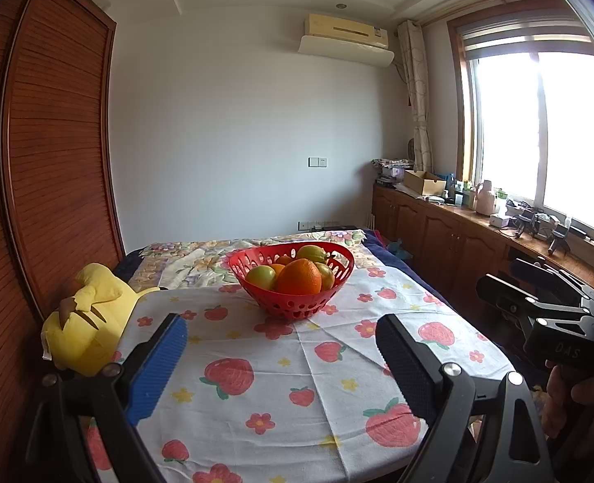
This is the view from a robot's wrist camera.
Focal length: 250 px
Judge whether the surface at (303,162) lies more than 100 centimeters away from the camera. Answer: yes
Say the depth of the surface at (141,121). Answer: 169 centimeters
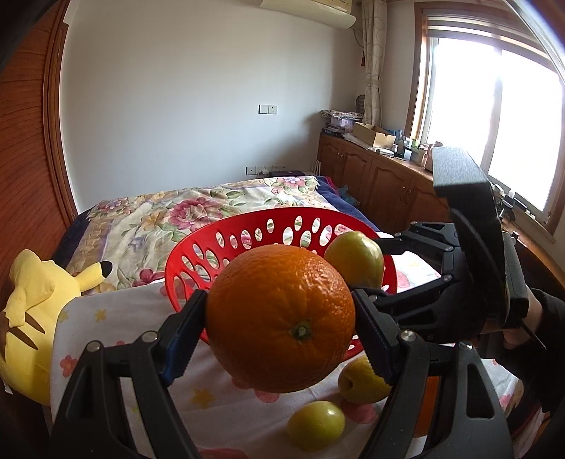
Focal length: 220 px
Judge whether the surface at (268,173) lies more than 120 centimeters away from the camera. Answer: yes
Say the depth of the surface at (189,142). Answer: 163 centimeters
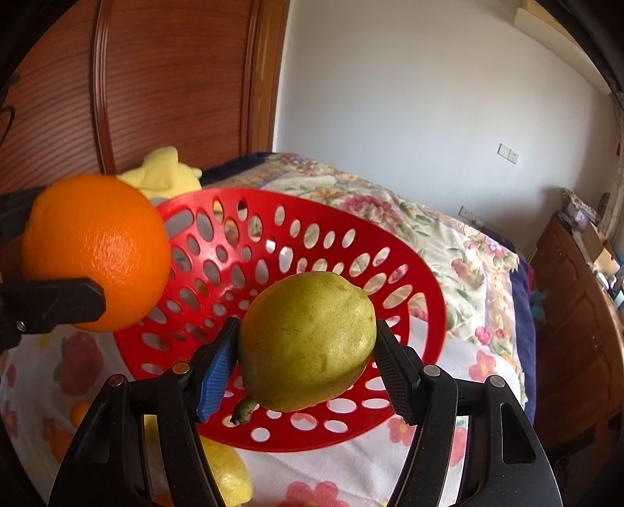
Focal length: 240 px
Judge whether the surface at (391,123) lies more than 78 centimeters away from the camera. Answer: yes
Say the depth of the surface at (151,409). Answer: 6 centimeters
